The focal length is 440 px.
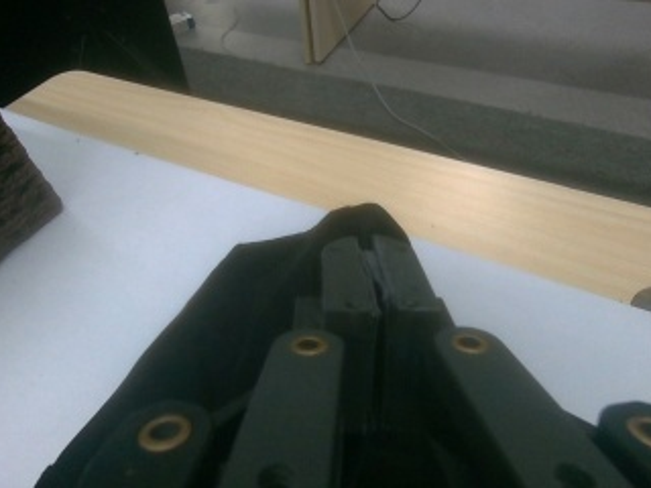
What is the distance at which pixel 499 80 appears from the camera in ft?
4.914

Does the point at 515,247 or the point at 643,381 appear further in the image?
the point at 515,247

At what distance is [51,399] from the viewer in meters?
0.207

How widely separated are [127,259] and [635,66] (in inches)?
71.44

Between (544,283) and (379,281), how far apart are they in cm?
17.0

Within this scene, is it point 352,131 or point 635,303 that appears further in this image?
point 352,131

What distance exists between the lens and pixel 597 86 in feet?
4.711

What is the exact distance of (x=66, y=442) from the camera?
0.195 m

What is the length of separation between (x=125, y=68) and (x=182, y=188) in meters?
1.232

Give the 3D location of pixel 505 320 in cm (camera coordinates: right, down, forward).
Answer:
(8.8, 3.7, 21.6)

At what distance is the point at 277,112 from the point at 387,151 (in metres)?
1.210

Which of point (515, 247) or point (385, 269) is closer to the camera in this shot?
point (385, 269)

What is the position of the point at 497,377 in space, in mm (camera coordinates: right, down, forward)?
(24, 19, 63)

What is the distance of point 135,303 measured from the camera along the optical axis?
23.8cm

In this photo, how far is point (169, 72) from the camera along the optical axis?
1.294 meters

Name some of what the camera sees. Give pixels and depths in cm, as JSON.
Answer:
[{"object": "bare wooden strip", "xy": [505, 214], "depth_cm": 28.4}]

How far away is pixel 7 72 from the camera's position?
1.106 m

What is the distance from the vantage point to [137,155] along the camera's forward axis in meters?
0.319
